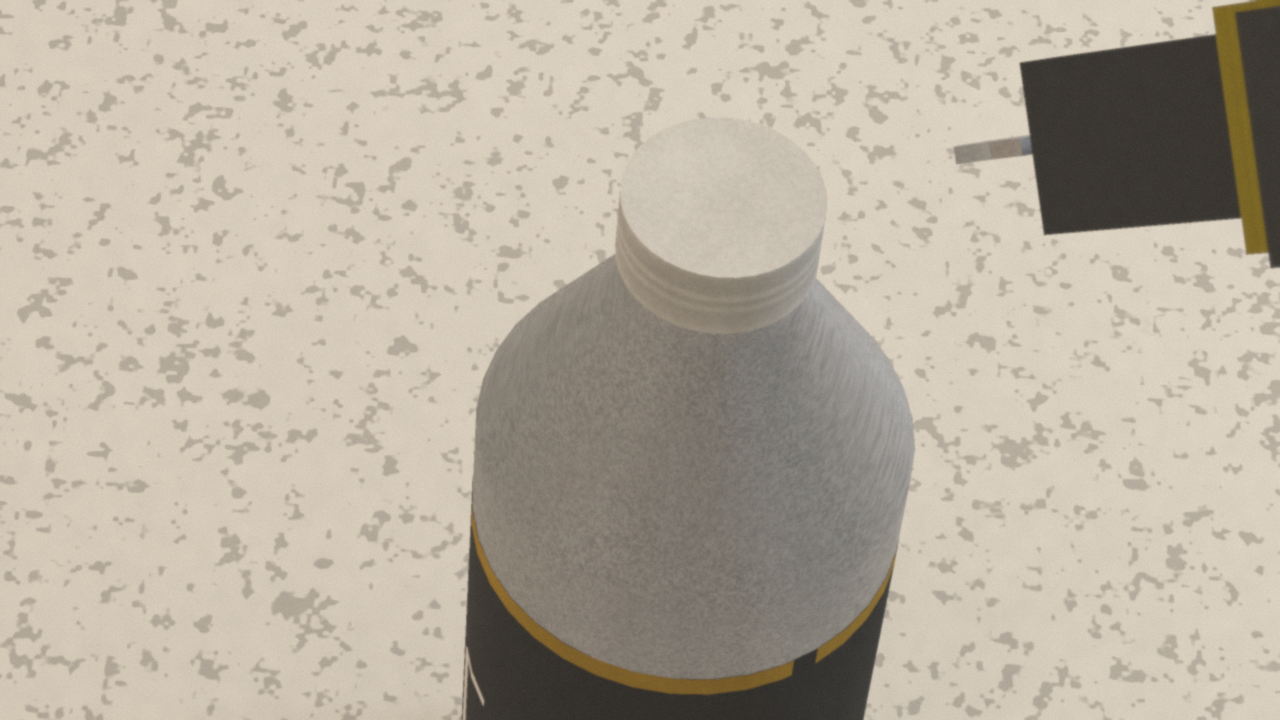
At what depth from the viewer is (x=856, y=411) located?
0.592m

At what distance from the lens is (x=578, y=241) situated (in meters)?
0.798

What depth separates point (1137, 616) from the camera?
751mm

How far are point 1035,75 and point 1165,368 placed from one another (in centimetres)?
35.3

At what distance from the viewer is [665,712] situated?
611 mm

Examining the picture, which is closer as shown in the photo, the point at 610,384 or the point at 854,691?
the point at 610,384

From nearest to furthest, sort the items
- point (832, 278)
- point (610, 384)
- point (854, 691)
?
point (610, 384) → point (854, 691) → point (832, 278)

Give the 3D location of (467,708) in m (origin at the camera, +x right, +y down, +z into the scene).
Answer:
(-0.029, 0.059, 0.661)

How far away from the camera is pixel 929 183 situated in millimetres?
813

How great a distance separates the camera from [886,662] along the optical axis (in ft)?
2.430

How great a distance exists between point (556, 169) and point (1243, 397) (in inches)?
5.82

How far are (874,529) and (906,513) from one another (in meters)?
0.165

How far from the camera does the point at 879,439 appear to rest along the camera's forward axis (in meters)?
0.598

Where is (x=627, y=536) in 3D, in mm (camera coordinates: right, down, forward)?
(-2, 26, 586)

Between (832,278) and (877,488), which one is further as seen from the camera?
(832,278)

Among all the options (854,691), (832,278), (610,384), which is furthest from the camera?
(832,278)

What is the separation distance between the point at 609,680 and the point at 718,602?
2.9 centimetres

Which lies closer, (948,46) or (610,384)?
(610,384)

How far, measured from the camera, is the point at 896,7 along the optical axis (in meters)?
0.843

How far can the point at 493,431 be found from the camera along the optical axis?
1.974 ft

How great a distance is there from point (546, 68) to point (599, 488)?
0.254 meters

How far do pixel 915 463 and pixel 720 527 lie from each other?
191mm

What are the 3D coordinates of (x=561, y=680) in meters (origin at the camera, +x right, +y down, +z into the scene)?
(-0.012, 0.050, 0.614)
